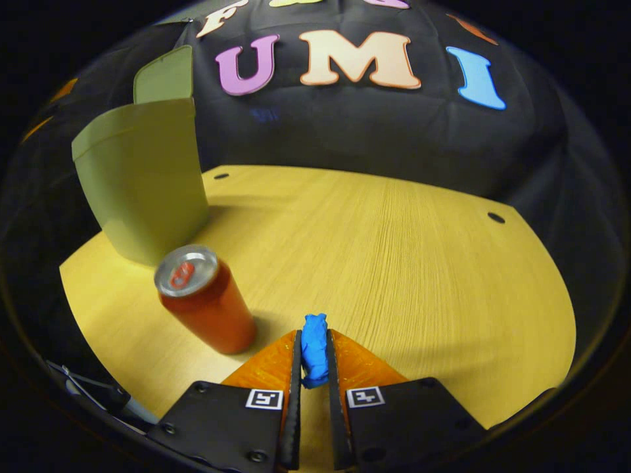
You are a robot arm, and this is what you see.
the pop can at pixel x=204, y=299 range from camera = 5 inches
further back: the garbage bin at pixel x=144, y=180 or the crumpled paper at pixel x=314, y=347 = The garbage bin
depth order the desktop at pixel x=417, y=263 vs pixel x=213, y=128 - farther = Pixel x=213, y=128
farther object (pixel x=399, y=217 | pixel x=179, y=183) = Pixel x=399, y=217
